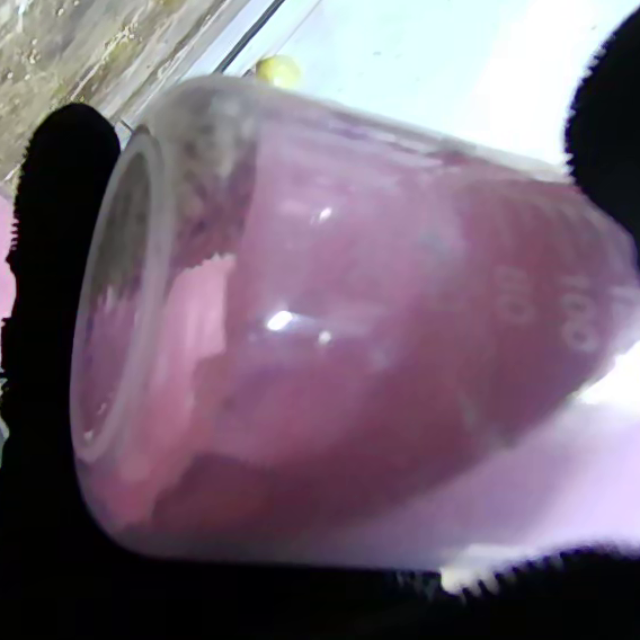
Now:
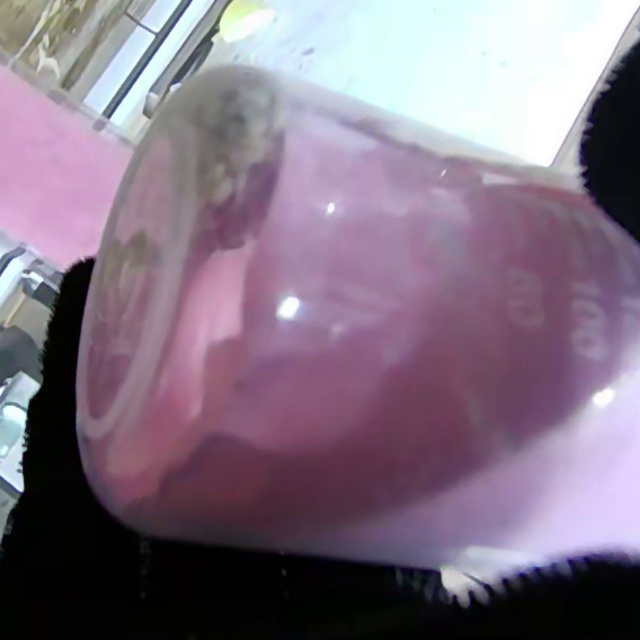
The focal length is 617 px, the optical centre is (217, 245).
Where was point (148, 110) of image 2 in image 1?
hidden
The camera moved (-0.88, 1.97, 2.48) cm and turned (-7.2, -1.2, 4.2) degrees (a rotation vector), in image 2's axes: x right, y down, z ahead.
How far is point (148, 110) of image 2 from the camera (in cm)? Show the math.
Same point in image 1: hidden, so can't triangulate
Estimated depth: about 51.3 cm
